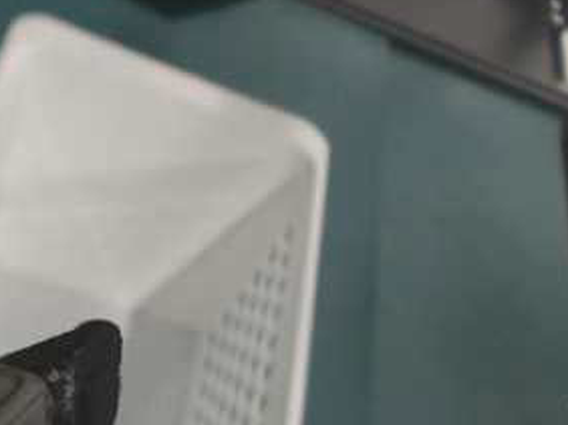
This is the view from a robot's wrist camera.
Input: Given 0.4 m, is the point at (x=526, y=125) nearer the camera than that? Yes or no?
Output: No
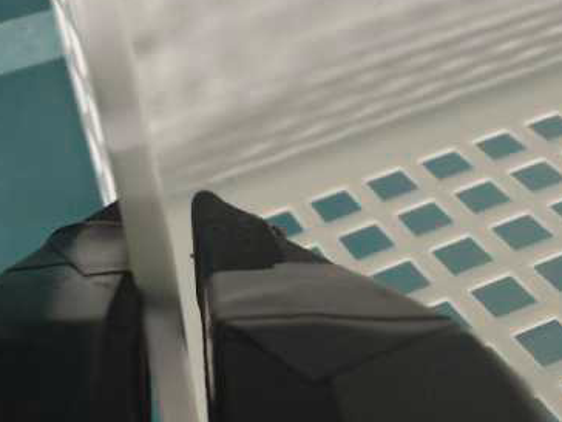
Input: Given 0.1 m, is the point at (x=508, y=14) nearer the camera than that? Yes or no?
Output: No
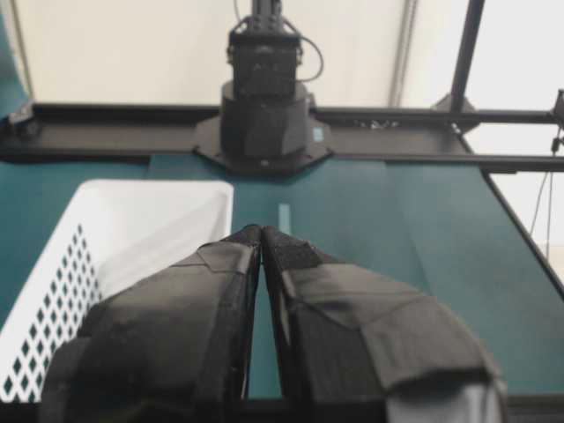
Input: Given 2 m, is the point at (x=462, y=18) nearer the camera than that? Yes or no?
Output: Yes
